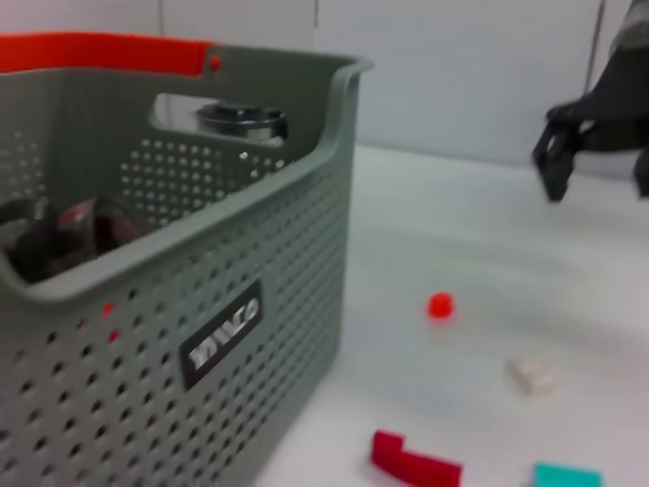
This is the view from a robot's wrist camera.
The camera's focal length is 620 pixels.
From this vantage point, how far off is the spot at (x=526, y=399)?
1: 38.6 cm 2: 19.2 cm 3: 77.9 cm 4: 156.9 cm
1
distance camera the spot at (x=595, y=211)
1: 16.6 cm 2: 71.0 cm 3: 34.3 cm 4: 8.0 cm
2
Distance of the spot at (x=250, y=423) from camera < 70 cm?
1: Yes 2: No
1
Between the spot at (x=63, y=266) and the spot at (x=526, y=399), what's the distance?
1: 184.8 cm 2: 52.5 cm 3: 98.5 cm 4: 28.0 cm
4
